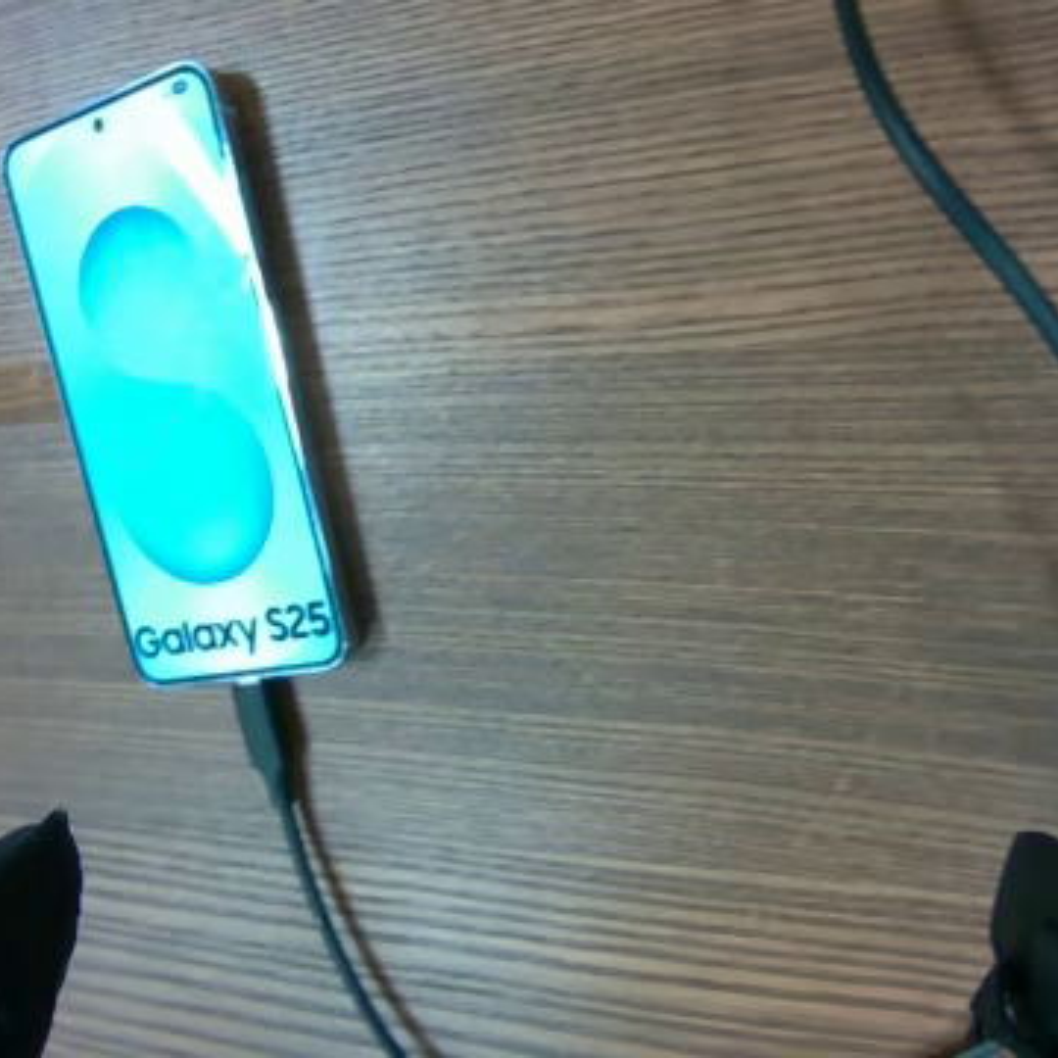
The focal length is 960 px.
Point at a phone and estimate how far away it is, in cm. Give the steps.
Position in the image: (124, 177)
Opposite edges: (105, 99), (255, 676)
Span in pixels = sqrt((255 - 105)^2 + (676 - 99)^2) = 596 px
Physical span: about 14.5 cm
Distance = focal length * physical span / span in pixels = 960 * 14.5 / 596 = 23.4 cm
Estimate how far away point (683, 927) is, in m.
0.224
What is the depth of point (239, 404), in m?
0.230
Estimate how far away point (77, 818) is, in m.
0.285
